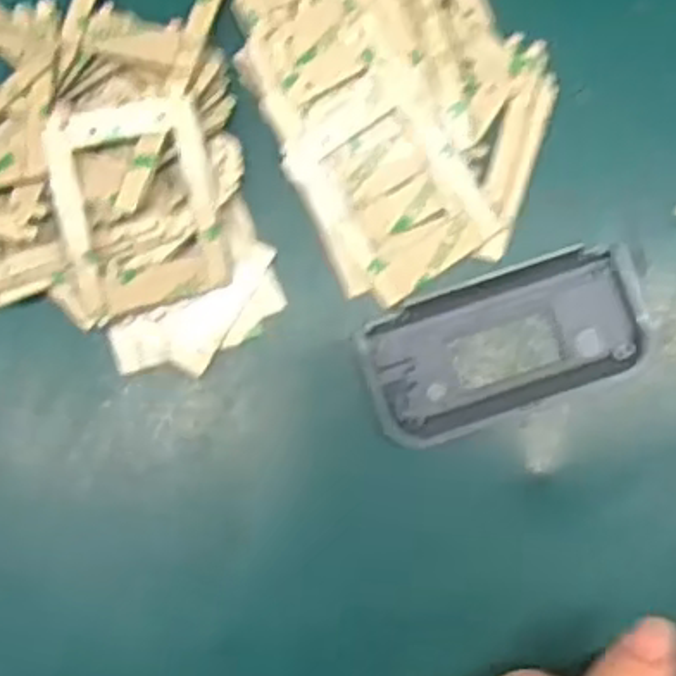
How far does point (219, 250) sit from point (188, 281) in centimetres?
1.2

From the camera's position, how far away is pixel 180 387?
27.6 centimetres

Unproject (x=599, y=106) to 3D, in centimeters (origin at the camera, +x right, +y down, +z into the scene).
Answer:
(7.4, -6.6, 28.2)

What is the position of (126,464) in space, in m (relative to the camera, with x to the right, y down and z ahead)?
(-0.057, 0.034, 0.276)

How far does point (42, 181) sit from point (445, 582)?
0.506ft

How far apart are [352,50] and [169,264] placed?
77 mm

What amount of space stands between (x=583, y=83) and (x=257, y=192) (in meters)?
0.10

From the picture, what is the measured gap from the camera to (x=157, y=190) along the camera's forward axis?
0.882 feet

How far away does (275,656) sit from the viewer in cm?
27.6

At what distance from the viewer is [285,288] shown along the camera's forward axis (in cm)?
27.8

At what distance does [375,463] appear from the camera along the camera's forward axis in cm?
28.1

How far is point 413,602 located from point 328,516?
0.03 meters

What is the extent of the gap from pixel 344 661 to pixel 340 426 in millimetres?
64

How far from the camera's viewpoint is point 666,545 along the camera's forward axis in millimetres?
282

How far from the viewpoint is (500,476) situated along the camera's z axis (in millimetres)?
284

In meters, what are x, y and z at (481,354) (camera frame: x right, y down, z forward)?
(0.039, 0.004, 0.275)

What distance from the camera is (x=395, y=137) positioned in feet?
0.91

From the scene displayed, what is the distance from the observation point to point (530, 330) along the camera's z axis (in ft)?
0.90
